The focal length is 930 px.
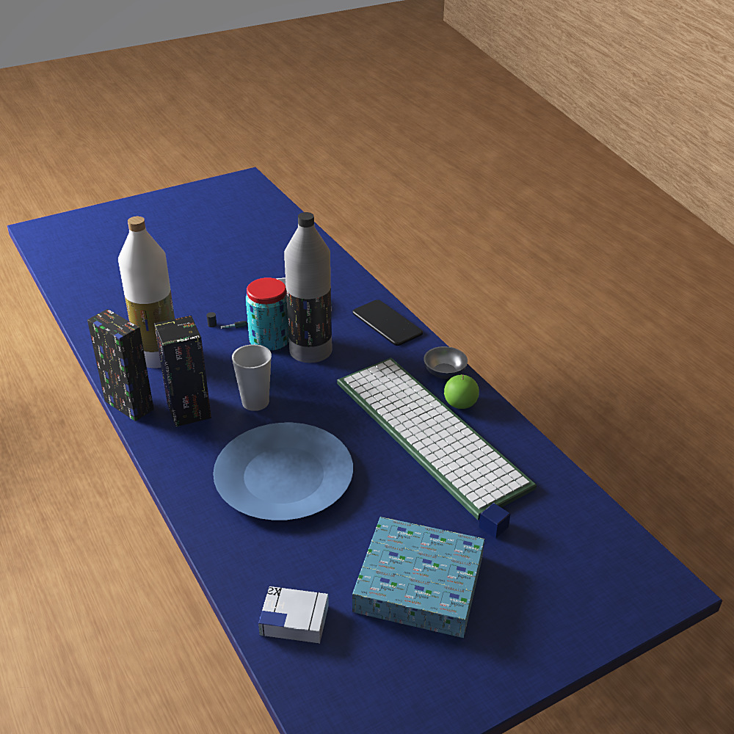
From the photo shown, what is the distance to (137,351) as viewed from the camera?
167.3cm

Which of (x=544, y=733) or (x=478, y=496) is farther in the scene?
(x=544, y=733)

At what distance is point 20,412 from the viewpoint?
2.998 metres

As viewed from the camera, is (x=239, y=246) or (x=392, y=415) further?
(x=239, y=246)

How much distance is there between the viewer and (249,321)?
1.894 metres

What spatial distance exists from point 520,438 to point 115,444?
1583mm

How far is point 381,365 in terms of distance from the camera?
73.10 inches

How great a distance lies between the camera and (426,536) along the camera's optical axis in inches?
57.74

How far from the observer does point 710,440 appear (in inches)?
114.98

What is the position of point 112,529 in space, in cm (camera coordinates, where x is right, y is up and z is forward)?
(-71.2, -45.5, 260.7)

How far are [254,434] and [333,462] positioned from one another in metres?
0.160

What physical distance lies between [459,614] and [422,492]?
29.3cm

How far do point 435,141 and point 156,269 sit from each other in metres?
3.155

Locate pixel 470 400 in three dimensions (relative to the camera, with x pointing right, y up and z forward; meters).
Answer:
(0.193, -0.063, 1.745)

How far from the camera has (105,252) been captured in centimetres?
222.3

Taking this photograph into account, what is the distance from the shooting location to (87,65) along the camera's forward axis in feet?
17.902

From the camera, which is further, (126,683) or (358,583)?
(126,683)

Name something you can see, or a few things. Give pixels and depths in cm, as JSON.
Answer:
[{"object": "box", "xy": [293, 614], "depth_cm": 136.4}, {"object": "bottle", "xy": [145, 285], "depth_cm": 175.3}]
